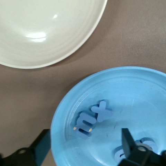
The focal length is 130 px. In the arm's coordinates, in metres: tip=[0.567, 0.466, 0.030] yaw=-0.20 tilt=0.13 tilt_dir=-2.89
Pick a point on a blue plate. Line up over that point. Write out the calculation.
Blue plate: pixel (163, 93)
Spot straight below the gripper: (88, 123)
Error right in the picture ≈ 0.096 m
Error up in the picture ≈ 0.044 m
Picture right, in the arm's axes = (cos(yaw), sin(yaw)) = (cos(-0.20), sin(-0.20)) = (0.980, -0.199)
Picture up, in the arm's axes = (-sin(yaw), cos(yaw)) = (0.199, 0.980)
Move = error right * picture right + error up * picture up = 0.096 * (0.980, -0.199) + 0.044 * (0.199, 0.980) = (0.103, 0.024) m
New position = tip + move = (0.567, 0.466) + (0.103, 0.024) = (0.670, 0.490) m
Length of the move = sqrt(0.103^2 + 0.024^2) = 0.106 m
Lined up to begin with (within 0.02 m)? 0.106 >= 0.02, so no
